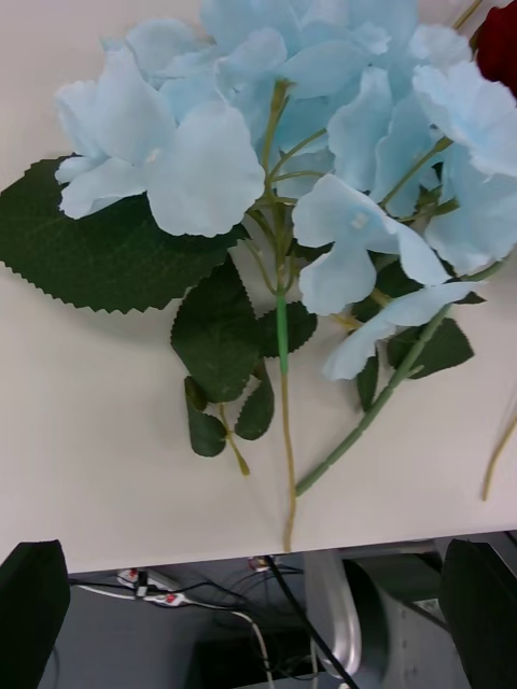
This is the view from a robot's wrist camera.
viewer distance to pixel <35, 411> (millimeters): 214
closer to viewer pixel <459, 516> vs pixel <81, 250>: pixel <81, 250>
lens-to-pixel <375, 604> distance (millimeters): 505
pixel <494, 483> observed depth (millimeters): 344
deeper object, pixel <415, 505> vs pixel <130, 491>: pixel <415, 505>
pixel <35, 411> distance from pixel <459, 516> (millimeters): 328
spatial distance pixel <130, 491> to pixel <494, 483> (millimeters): 288
